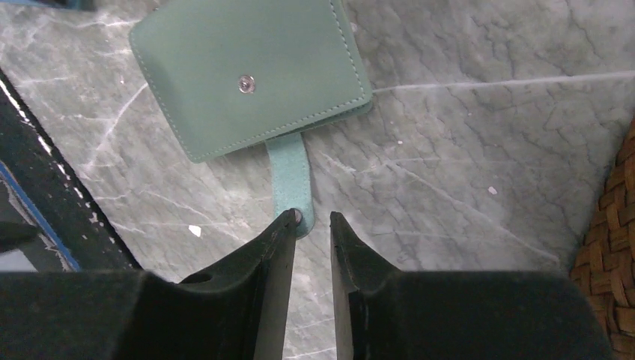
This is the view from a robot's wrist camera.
1. Which way should the camera pan to bring the woven basket at (603, 270) to the centre of the view, left or right?
right
2. If the robot shifts sideways to the camera's left, does it go toward or away from the woven basket at (603, 270)?
away from
